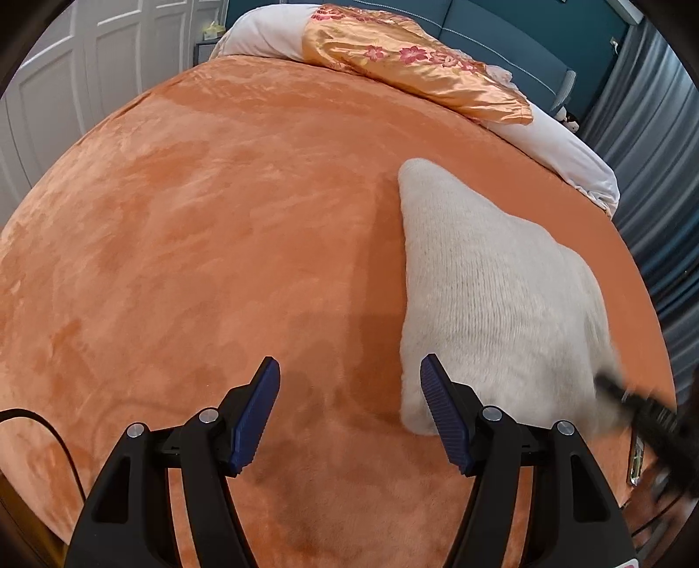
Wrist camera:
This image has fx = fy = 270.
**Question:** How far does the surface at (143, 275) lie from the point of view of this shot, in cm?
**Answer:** Approx. 16.7 cm

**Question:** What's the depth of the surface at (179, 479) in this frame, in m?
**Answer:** Approx. 0.106 m

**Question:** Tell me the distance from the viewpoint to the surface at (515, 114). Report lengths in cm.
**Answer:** Approx. 56.8 cm

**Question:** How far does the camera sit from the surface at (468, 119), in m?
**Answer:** Approx. 0.637 m

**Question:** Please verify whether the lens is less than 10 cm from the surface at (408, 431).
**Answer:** No

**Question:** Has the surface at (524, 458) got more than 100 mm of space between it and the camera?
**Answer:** No

